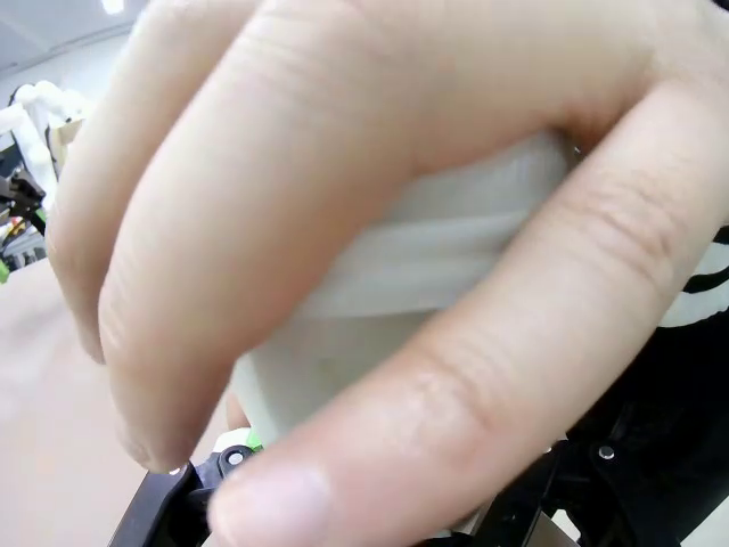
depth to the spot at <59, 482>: 20 centimetres
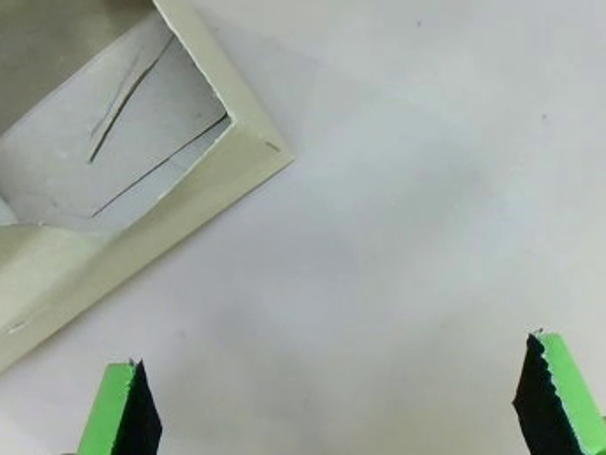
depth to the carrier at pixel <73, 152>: 26 centimetres
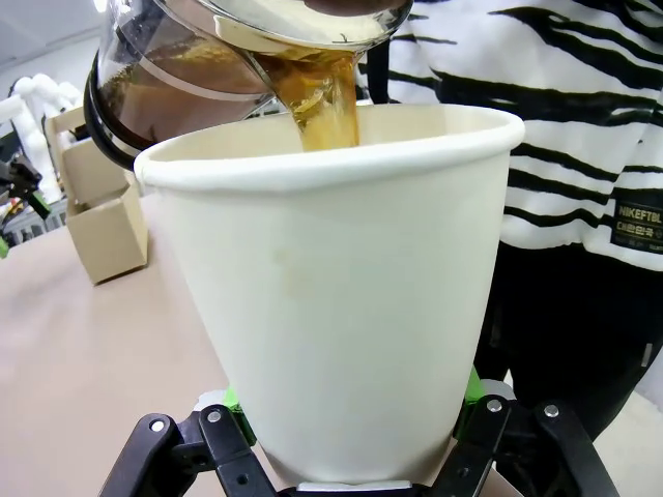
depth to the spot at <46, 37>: 353 centimetres
